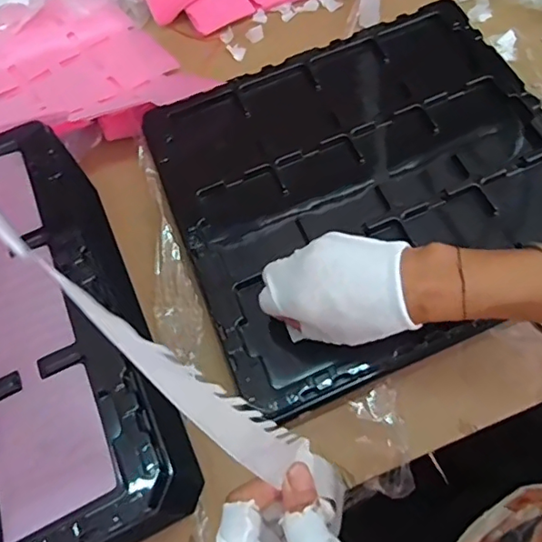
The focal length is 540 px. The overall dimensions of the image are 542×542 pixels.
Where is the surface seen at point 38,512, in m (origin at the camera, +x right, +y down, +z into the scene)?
(-0.143, 0.147, 0.360)

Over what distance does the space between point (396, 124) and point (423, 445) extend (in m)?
0.295

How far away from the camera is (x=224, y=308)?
0.478 metres

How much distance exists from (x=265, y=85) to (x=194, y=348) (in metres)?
0.283

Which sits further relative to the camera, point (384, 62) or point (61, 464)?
point (384, 62)

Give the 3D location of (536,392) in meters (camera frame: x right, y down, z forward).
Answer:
(0.223, 0.100, 0.461)

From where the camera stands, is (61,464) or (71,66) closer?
(61,464)

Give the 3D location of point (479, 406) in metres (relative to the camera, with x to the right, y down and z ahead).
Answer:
(0.174, 0.112, 0.462)

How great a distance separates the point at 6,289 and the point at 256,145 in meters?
0.260

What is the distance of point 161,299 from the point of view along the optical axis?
521 millimetres

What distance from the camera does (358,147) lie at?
0.526m

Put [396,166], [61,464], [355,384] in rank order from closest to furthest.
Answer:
1. [61,464]
2. [355,384]
3. [396,166]

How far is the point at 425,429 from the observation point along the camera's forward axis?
1.488ft

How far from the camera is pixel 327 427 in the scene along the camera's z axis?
0.465 m

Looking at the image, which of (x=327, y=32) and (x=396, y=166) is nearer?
(x=396, y=166)

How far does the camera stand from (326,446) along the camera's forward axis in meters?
0.465

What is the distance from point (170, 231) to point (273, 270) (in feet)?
0.475

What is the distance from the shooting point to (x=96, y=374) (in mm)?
391

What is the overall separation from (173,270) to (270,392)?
0.157m

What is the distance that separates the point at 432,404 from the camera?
1.525 ft

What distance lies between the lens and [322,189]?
51.6 cm

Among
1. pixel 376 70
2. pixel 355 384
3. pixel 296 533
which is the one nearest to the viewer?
pixel 296 533

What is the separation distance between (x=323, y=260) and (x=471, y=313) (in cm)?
10.7
